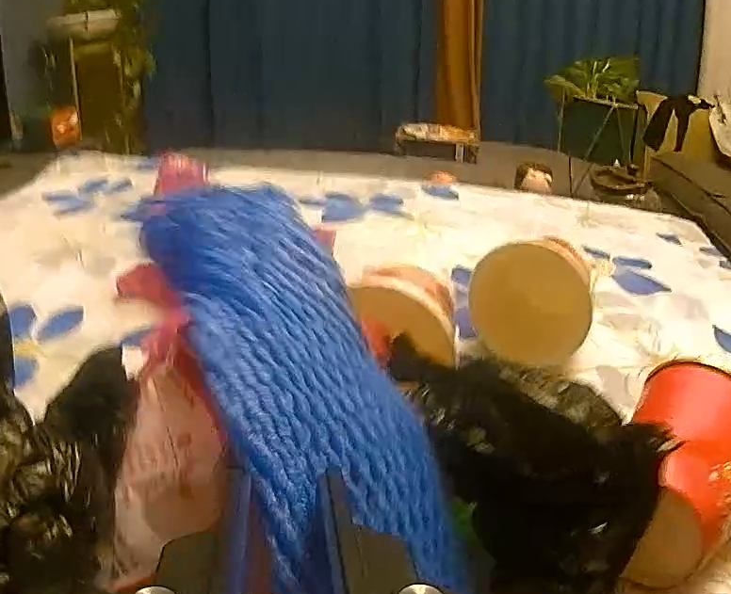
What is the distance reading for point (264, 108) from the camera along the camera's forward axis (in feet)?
10.824

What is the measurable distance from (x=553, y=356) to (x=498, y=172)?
1348 mm

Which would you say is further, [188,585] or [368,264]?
[368,264]

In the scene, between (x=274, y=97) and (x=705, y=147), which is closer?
(x=705, y=147)

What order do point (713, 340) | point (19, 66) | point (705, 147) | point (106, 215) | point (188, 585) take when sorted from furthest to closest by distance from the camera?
1. point (705, 147)
2. point (19, 66)
3. point (106, 215)
4. point (713, 340)
5. point (188, 585)

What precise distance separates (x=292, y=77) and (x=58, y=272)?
10.097 ft

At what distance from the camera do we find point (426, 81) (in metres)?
3.172

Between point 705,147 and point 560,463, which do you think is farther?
point 705,147

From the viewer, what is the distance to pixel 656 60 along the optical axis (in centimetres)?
294.1

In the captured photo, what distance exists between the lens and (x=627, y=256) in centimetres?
49.2

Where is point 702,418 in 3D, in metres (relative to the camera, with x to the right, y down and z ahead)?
(0.137, 0.045, 0.203)

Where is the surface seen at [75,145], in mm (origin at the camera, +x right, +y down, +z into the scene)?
(-1054, -589, 1929)

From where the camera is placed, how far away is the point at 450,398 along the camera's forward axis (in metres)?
0.177

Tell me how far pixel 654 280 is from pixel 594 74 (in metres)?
1.079

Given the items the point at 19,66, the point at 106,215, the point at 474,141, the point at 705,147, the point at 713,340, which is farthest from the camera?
the point at 705,147

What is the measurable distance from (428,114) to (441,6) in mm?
647

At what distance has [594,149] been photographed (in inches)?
49.42

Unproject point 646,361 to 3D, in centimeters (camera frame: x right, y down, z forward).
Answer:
(18.1, 3.7, 34.0)

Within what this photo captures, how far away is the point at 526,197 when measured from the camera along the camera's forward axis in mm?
623

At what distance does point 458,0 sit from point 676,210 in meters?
1.665

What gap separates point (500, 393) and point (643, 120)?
2850 mm

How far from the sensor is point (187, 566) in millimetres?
80

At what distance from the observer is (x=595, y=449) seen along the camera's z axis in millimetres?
151
